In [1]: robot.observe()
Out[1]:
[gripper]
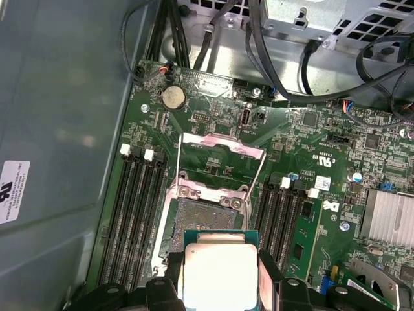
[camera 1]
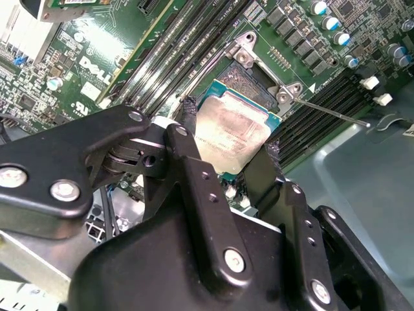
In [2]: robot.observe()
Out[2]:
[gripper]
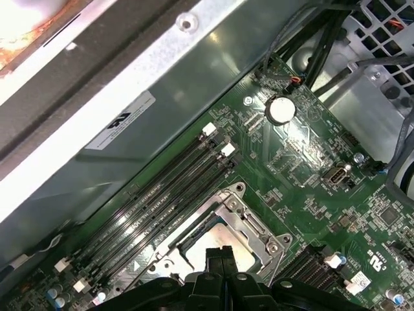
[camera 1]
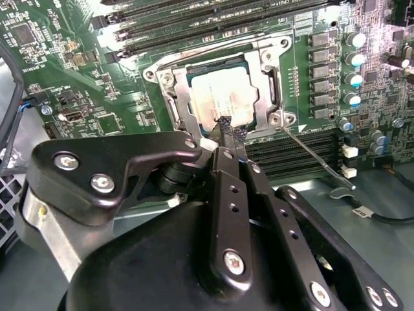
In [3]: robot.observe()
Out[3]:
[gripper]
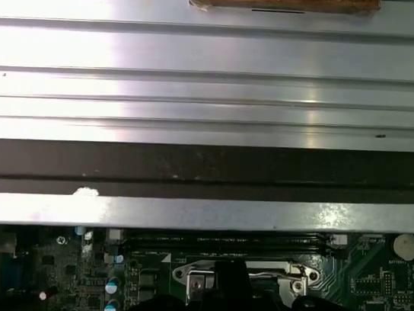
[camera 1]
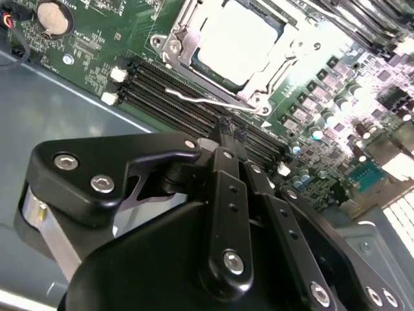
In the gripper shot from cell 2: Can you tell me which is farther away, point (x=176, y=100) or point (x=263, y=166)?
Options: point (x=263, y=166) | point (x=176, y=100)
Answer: point (x=263, y=166)
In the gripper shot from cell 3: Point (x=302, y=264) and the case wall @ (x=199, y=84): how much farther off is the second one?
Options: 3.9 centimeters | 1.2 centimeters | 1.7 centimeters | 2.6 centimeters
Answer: 3.9 centimeters
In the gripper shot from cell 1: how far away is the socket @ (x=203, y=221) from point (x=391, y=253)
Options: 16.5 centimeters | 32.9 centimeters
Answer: 16.5 centimeters
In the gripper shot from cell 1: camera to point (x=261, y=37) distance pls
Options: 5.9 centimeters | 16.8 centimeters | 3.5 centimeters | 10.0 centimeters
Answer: 16.8 centimeters
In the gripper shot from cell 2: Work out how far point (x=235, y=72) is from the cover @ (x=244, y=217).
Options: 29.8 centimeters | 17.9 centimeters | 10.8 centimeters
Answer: 10.8 centimeters
